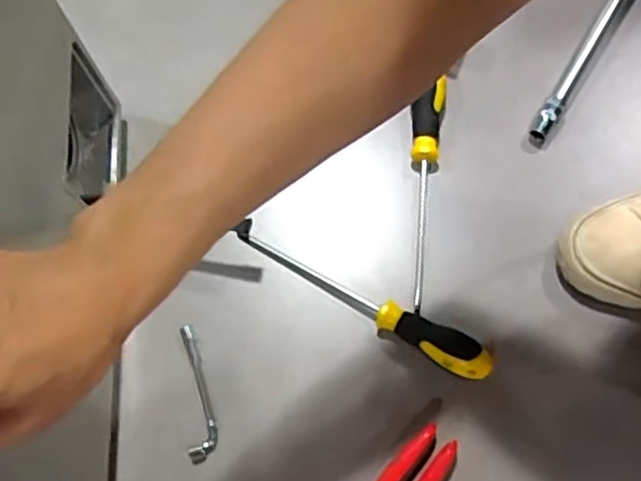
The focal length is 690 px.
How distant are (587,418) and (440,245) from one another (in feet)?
0.64

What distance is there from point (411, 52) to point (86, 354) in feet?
0.67

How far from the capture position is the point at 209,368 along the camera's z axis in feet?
1.94

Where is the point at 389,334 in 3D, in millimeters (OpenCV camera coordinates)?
(60, 82, 586)

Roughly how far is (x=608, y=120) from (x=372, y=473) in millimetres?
388

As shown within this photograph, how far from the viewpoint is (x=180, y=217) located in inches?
12.80

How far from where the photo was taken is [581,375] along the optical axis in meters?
0.56

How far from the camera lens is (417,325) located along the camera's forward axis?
57.6 centimetres

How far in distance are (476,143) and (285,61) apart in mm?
361

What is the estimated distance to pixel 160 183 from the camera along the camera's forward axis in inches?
12.80

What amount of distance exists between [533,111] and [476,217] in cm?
11.8

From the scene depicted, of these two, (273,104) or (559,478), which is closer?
(273,104)

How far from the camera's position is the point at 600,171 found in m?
0.64

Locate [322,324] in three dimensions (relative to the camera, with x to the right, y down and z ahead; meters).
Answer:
(0.002, 0.075, 0.601)

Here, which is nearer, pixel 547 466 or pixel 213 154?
pixel 213 154

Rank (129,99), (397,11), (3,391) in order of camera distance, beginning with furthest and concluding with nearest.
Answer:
(129,99) → (397,11) → (3,391)

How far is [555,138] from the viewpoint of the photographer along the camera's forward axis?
25.14 inches

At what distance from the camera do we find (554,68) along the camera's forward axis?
654mm

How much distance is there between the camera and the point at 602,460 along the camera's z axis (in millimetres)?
538

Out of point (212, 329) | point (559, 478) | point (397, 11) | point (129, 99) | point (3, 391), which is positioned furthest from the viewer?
point (129, 99)

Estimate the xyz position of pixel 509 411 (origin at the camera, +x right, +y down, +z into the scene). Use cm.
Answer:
(15.5, 14.0, 54.7)

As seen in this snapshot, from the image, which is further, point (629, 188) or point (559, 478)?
point (629, 188)

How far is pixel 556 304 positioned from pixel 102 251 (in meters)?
0.40
